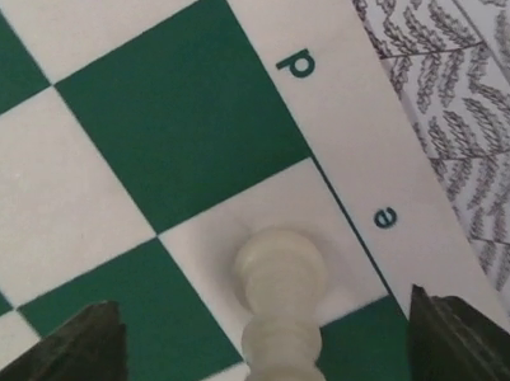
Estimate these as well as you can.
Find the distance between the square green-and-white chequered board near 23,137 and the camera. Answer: about 4.2 in
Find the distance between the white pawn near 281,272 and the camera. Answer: about 4.3 in
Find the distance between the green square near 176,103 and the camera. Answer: about 4.2 in
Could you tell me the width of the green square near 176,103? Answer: about 1.4 in
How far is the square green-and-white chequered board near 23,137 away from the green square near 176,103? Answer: about 1.2 in
